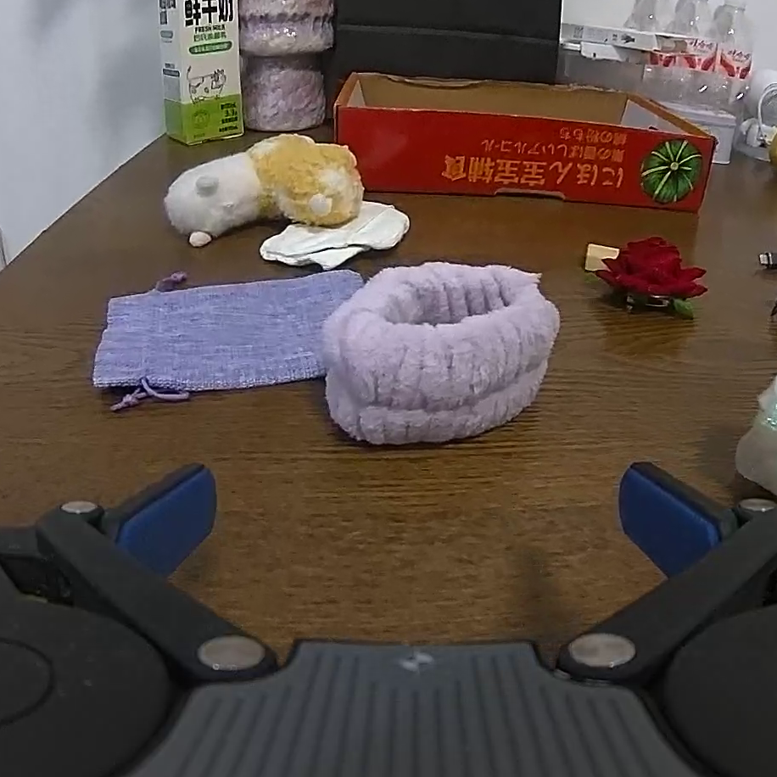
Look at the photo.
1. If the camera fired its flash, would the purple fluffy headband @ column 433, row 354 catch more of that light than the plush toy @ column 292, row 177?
yes
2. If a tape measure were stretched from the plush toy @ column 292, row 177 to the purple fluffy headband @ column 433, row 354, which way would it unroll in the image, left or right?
right
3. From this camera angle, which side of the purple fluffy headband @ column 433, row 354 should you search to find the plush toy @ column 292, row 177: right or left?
left
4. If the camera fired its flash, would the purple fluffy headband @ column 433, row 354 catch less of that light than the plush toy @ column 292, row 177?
no
